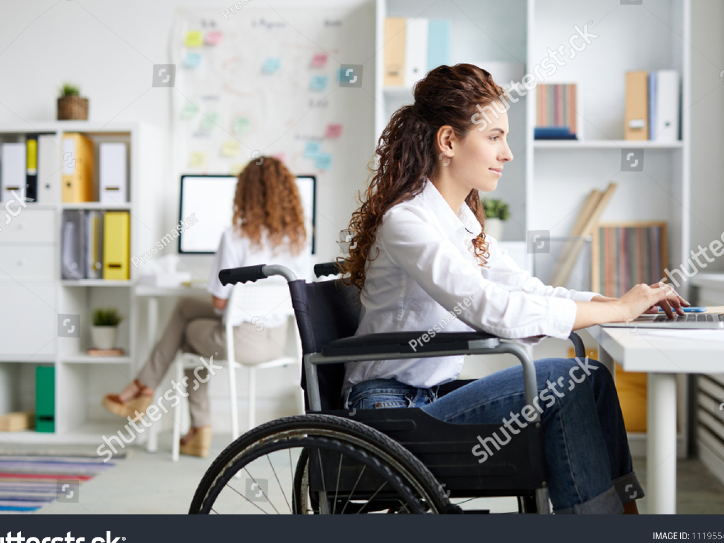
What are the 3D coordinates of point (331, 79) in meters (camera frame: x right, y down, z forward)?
(-0.14, -0.91, 3.39)

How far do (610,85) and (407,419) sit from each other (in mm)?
2593

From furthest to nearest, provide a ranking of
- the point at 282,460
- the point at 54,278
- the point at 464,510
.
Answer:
the point at 54,278 → the point at 282,460 → the point at 464,510

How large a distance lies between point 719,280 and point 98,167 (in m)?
2.69

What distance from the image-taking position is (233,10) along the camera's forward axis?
342 centimetres

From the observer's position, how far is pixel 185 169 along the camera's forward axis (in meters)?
3.46

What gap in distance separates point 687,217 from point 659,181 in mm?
288

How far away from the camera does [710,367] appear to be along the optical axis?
903mm

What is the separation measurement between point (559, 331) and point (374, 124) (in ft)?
7.93

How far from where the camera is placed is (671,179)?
3.12 meters

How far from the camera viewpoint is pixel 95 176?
3402mm

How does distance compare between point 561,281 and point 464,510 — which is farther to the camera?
point 561,281

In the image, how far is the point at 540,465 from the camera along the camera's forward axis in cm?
102

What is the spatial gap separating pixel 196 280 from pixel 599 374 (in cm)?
251

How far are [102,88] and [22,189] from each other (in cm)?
65

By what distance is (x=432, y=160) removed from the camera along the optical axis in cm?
132

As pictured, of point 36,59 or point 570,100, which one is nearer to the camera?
point 570,100

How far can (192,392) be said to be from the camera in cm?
305

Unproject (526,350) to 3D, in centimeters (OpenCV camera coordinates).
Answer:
(23, 11, 101)

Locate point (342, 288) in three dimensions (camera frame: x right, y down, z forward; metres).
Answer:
(-0.04, 0.03, 1.34)

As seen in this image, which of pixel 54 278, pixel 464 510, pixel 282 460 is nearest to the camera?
pixel 464 510

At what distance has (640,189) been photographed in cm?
318

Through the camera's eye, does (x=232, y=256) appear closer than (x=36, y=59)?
Yes
